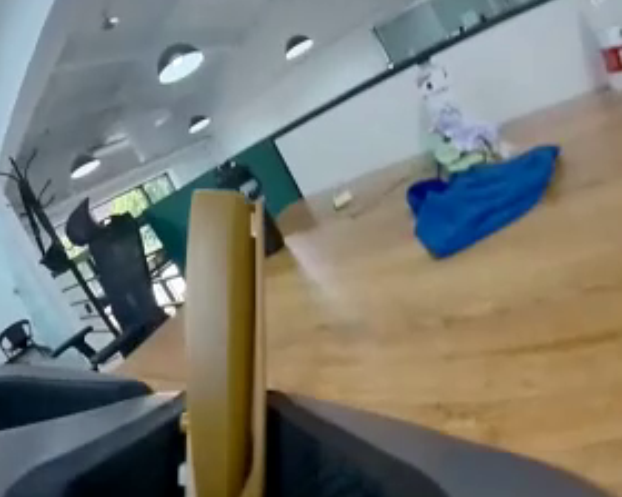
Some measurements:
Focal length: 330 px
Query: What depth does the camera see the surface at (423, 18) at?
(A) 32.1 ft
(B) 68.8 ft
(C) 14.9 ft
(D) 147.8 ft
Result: C
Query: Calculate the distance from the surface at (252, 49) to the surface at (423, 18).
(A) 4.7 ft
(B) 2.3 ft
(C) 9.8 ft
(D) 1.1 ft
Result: C
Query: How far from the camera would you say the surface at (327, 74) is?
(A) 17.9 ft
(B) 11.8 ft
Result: A
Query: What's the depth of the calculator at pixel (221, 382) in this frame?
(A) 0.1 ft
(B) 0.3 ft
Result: B
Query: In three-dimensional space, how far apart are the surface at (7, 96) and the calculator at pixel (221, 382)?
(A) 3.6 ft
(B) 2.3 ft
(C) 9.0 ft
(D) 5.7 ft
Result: C
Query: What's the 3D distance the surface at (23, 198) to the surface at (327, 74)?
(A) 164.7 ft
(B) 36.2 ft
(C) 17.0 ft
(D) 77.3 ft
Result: C
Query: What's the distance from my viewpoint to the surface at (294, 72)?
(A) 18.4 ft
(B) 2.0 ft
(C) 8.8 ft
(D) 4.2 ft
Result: A
